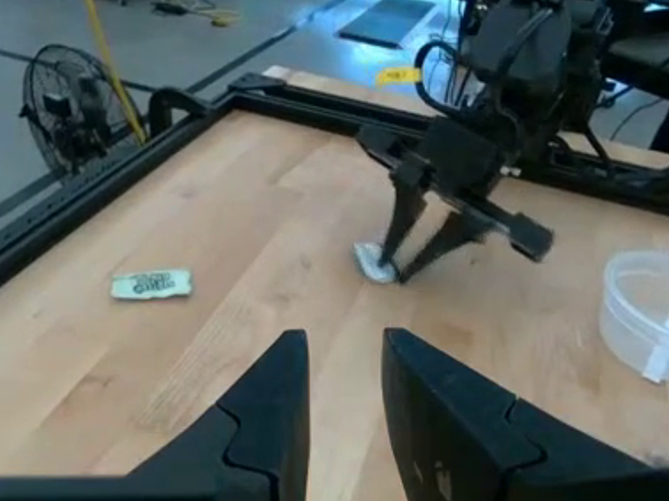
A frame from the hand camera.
**Question:** How far would the fingers have to move in a straight line to touch the pale green packet at (x=160, y=284)? Report lengths in millimeters. No need to be exact. Number only.
**Answer:** 362

